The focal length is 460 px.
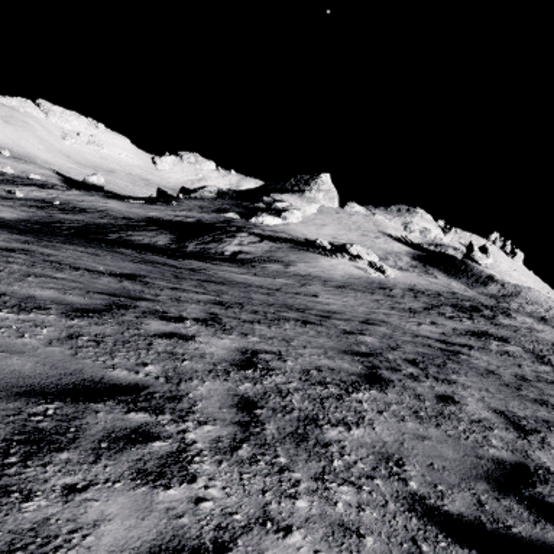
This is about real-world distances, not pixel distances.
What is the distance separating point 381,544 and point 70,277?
6.74 m

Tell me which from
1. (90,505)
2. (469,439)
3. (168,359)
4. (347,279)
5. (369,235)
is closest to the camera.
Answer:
(90,505)

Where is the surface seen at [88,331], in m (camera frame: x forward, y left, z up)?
(5.04, 2.08, -0.62)

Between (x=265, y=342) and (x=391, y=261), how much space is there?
55.5 metres

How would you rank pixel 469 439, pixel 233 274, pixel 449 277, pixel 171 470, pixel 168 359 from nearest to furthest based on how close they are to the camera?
pixel 171 470 < pixel 168 359 < pixel 469 439 < pixel 233 274 < pixel 449 277

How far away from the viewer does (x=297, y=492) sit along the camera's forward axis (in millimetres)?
2999

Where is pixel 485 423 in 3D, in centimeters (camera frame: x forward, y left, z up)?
(622, -283, -201)

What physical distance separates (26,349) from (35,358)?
0.20m

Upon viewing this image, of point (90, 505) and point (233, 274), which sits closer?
point (90, 505)

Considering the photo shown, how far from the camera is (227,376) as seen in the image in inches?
195

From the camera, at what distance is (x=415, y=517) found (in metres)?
3.13

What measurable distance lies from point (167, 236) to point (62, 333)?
29.8 meters

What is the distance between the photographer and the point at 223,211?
62.2m

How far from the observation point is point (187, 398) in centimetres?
403

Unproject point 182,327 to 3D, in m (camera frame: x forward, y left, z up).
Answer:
(6.51, 1.34, -0.74)

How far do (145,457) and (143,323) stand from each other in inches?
134

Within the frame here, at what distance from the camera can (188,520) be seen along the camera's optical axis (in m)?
2.39

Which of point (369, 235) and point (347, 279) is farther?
point (369, 235)

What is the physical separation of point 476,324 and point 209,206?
4753cm

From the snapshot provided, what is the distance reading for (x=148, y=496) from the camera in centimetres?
248

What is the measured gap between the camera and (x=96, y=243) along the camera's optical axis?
56.1ft

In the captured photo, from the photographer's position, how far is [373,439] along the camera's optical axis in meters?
4.40

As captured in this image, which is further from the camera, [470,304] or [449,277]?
[449,277]
